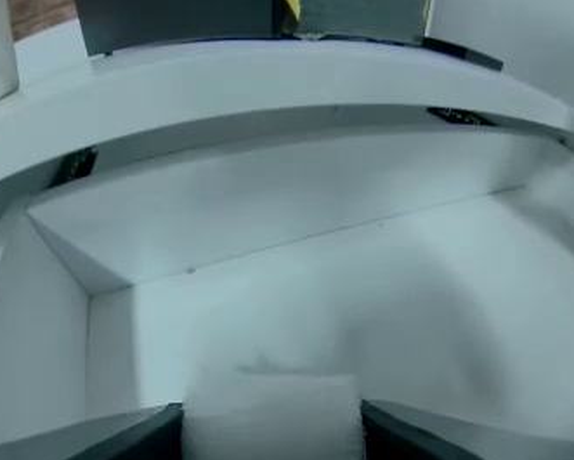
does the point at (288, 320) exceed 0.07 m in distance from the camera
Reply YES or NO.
YES
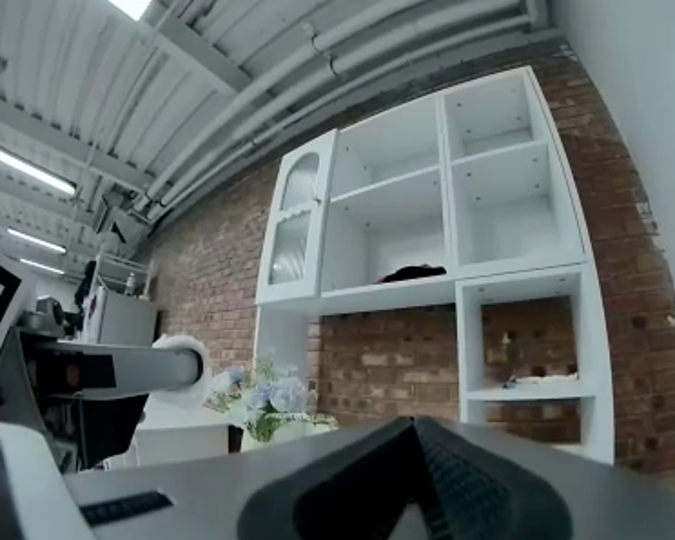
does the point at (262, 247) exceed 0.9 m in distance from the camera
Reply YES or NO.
YES
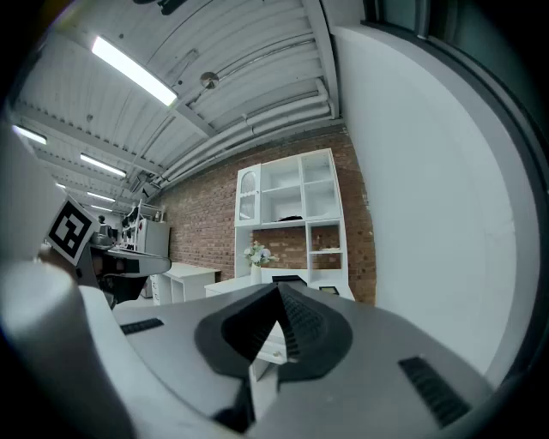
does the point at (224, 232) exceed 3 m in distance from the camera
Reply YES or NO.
NO
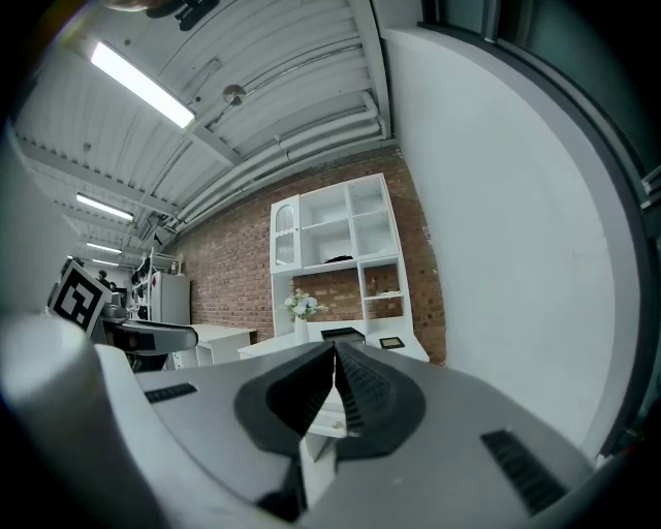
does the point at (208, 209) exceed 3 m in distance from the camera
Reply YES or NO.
NO
